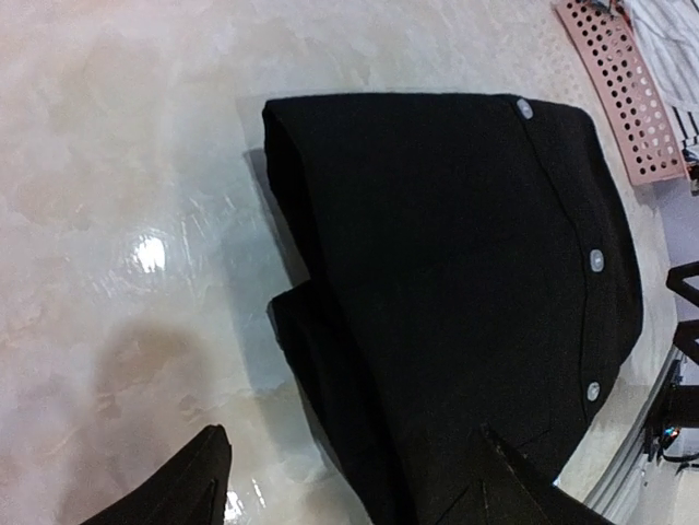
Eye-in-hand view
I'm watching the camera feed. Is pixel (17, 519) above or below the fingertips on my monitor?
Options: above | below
below
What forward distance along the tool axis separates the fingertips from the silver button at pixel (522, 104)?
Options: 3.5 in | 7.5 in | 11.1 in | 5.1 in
5.1 in
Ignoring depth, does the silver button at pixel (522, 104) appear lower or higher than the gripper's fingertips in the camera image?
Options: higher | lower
higher
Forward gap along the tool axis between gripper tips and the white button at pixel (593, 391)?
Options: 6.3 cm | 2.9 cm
6.3 cm
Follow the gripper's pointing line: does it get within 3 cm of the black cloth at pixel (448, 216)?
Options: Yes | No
No
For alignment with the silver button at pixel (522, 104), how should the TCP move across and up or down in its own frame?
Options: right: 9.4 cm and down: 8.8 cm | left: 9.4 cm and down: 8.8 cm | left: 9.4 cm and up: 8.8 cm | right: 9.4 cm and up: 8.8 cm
right: 9.4 cm and up: 8.8 cm
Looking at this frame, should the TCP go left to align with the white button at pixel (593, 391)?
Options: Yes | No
No
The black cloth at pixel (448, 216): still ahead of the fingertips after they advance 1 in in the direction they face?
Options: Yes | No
Yes
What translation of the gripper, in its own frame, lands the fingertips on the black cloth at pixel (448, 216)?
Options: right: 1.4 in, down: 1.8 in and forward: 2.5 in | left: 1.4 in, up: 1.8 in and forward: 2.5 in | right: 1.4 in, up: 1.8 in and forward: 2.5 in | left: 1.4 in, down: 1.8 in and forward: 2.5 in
right: 1.4 in, up: 1.8 in and forward: 2.5 in
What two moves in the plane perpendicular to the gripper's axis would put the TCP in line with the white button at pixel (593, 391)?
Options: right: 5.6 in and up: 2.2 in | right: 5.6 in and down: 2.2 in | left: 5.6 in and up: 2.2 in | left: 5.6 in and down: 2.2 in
right: 5.6 in and down: 2.2 in
